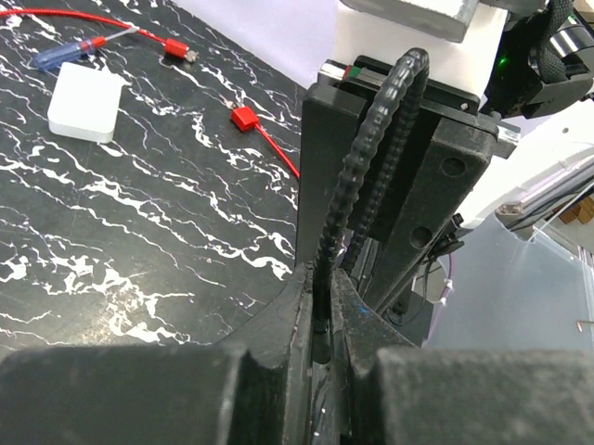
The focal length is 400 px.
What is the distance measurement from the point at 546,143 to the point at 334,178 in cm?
39.5

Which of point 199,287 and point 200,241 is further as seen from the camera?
point 200,241

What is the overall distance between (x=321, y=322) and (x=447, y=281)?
1.900 ft

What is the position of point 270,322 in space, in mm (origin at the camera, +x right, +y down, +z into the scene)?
(-6, 22, 91)

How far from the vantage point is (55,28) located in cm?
58.9

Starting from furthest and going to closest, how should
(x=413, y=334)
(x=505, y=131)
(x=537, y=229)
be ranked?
(x=537, y=229) → (x=413, y=334) → (x=505, y=131)

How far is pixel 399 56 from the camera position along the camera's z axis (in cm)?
14.3

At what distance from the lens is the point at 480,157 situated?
0.128m

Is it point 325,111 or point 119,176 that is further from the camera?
point 119,176

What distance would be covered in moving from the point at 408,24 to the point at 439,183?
54mm

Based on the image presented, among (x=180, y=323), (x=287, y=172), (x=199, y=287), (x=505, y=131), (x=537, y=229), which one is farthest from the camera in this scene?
(x=537, y=229)

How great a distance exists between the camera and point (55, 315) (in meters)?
0.406

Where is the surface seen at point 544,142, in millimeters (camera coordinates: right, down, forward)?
(283, -92, 436)

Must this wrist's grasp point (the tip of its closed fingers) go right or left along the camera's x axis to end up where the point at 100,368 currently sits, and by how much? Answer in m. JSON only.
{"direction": "left", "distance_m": 0.025}

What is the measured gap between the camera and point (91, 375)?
3.3cm

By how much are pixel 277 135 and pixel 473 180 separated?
55.2 centimetres

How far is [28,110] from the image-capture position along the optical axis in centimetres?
50.6

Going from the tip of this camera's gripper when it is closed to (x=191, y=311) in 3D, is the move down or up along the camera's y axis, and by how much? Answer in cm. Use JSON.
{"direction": "down", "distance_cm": 8.2}

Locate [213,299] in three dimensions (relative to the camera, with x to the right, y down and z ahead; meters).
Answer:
(-0.097, 0.091, 0.478)

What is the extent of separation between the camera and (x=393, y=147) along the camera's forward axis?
0.147 meters

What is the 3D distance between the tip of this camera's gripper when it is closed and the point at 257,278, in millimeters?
374

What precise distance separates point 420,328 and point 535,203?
400 millimetres

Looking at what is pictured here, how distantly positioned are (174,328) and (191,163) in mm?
230

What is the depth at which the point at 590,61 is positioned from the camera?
0.209 meters

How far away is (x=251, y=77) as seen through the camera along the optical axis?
71.0 centimetres

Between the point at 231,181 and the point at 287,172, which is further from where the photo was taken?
the point at 287,172

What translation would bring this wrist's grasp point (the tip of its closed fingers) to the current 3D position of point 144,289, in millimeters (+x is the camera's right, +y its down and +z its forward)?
(-176, 55, 304)
